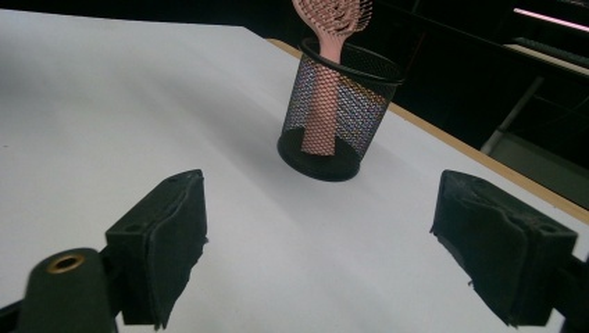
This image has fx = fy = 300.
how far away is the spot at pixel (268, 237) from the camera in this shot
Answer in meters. 0.199 meters
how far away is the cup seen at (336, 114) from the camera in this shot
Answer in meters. 0.233 meters
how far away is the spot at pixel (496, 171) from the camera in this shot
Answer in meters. 0.413 meters
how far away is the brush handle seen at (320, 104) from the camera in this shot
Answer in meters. 0.234 meters
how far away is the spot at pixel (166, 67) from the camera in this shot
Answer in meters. 0.376 meters
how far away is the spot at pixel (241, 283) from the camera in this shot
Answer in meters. 0.168 meters
